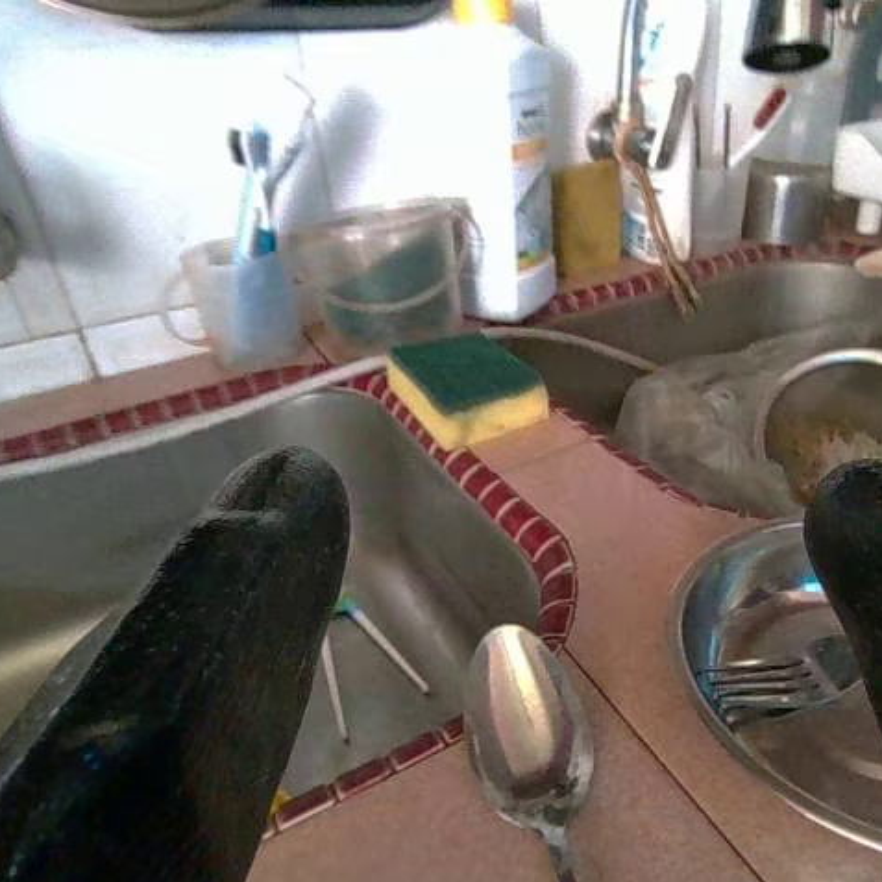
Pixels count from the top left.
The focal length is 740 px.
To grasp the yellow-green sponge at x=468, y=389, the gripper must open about 3 inches.
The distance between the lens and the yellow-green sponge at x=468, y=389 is 17 inches.
